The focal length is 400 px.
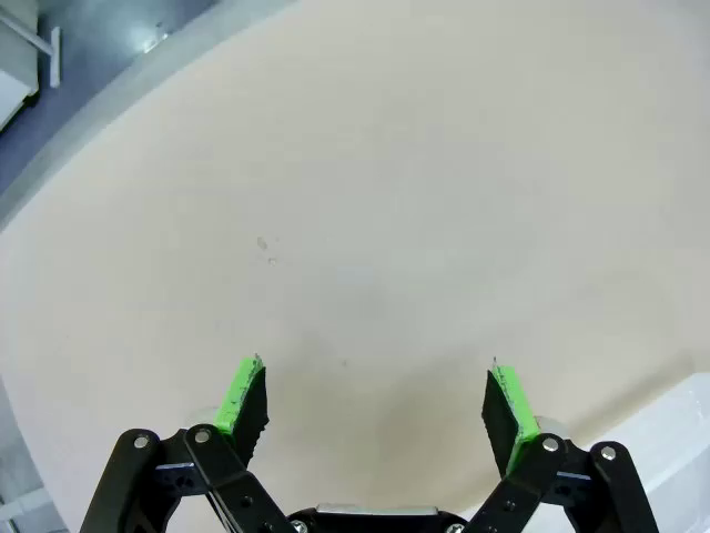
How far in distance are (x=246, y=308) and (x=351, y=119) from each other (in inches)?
5.57

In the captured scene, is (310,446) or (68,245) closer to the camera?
(310,446)

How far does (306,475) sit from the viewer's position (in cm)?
23.6

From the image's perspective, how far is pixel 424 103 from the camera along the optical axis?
0.250 m

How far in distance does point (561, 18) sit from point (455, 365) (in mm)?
276

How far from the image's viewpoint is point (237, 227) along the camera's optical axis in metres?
0.258

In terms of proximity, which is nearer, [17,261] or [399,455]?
[399,455]

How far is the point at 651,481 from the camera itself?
0.202 m

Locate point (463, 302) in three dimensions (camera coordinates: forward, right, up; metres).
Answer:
(0.234, 0.065, -0.018)

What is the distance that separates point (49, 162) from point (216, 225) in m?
1.570

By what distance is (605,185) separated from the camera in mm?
228

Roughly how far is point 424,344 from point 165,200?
0.673ft

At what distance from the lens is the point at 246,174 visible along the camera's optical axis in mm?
261

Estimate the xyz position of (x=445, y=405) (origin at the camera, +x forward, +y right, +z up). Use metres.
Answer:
(0.230, 0.054, -0.080)

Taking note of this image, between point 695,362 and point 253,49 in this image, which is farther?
point 253,49

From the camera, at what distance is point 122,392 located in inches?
10.23

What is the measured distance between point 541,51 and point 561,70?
20mm

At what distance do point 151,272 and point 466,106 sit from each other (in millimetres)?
247

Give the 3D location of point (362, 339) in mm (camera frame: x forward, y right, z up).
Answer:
(240, 4, -40)

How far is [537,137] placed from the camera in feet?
0.779

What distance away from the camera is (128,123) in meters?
0.281
